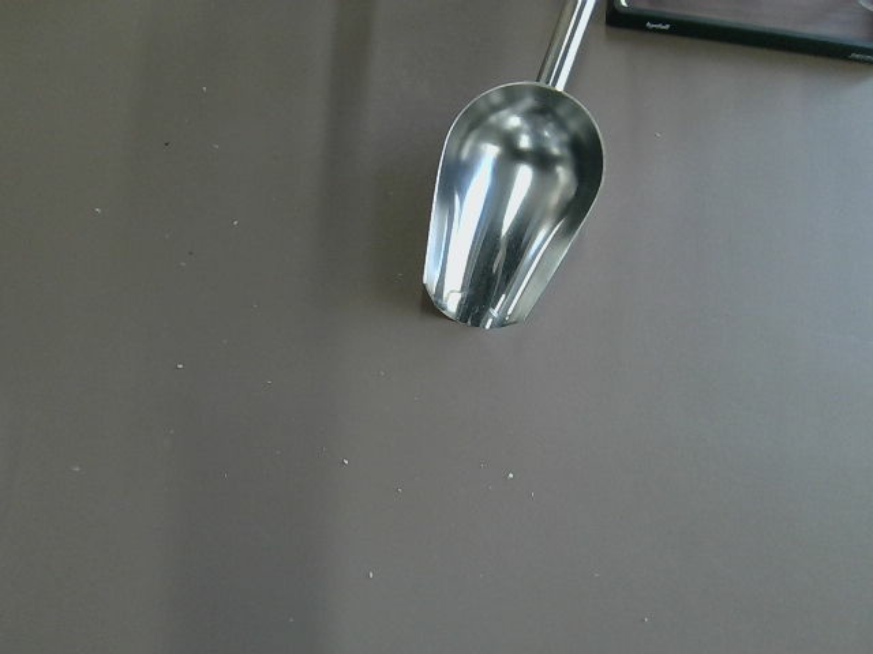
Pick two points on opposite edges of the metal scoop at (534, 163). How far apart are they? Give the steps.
True span ≈ 9.6 cm
Edges: (443, 145), (601, 177)
Span in the image = √((601 − 443)² + (177 − 145)²) = 161 px
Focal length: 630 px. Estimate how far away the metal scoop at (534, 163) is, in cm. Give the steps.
Depth = focal length × true span / span in the image = 630 × 9.6 / 161 = 37.6 cm
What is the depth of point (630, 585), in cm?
39.3
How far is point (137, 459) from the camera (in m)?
0.383
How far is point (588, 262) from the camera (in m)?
0.413
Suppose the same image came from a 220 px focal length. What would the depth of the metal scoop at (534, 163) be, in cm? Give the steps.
Depth = focal length × true span / span in the image = 220 × 9.6 / 161 = 13.1 cm
